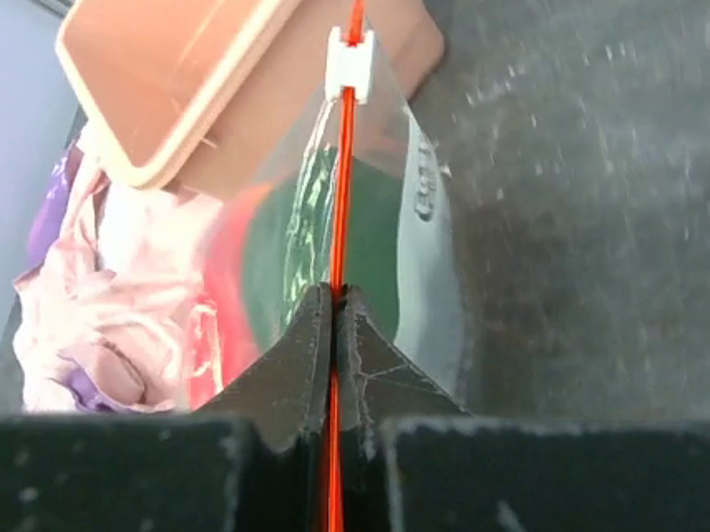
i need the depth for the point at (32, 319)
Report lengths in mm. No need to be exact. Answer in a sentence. Looking through the camera, the point at (32, 319) is about 697 millimeters away.
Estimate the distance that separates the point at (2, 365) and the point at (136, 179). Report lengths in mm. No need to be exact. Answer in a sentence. Going straight from the point at (2, 365) to the point at (136, 179) covers 499 millimeters.
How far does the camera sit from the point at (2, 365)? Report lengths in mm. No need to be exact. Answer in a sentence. In this image, the depth of the point at (2, 365) is roughly 740 millimeters.
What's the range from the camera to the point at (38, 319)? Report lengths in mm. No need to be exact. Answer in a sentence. The point at (38, 319) has a depth from the camera of 659 millimeters.
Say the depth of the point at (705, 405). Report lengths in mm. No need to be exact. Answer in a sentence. The range from the camera to the point at (705, 405) is 282 millimeters.
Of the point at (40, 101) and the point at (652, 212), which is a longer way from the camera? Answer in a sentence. Between the point at (652, 212) and the point at (40, 101), the one that lies farther from the camera is the point at (40, 101).
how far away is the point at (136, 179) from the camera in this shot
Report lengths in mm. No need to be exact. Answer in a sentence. Along the camera's viewing axis, the point at (136, 179) is 362 millimeters out.
